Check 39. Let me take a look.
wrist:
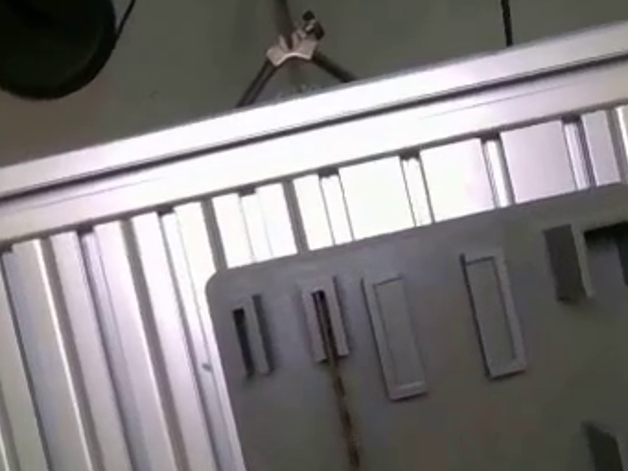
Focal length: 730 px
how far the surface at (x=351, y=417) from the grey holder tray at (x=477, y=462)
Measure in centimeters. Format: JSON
{"result_cm": 6}

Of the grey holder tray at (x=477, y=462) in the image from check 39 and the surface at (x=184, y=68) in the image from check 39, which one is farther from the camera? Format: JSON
{"result": "surface at (x=184, y=68) in the image from check 39"}

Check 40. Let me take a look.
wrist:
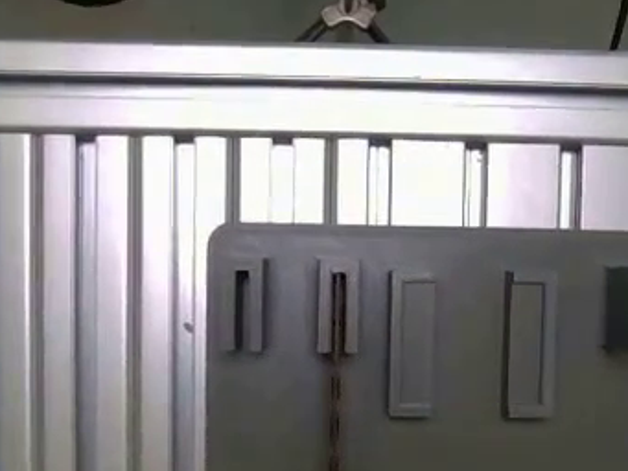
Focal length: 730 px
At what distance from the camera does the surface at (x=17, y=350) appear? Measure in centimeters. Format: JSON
{"result_cm": 30}

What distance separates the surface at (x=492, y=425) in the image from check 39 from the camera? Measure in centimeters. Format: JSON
{"result_cm": 33}

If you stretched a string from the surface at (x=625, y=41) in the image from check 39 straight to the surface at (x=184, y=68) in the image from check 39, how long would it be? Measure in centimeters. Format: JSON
{"result_cm": 91}

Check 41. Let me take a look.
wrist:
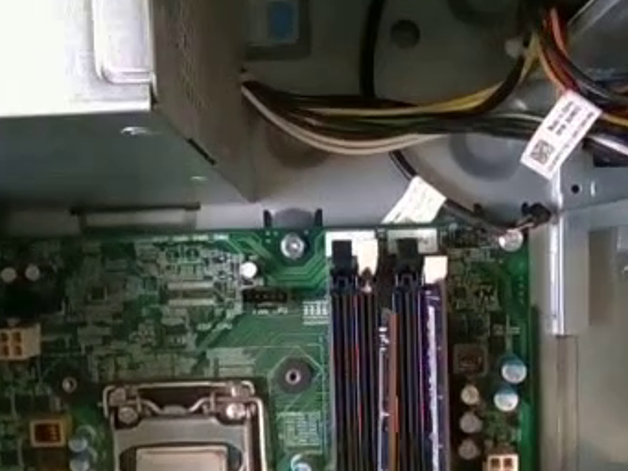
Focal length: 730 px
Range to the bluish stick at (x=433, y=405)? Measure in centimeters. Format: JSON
{"result_cm": 22}

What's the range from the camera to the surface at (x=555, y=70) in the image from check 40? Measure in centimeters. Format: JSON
{"result_cm": 30}

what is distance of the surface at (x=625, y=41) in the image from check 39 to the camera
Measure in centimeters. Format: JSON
{"result_cm": 35}

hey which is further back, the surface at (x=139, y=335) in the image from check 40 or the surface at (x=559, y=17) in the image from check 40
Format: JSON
{"result": "surface at (x=559, y=17) in the image from check 40"}

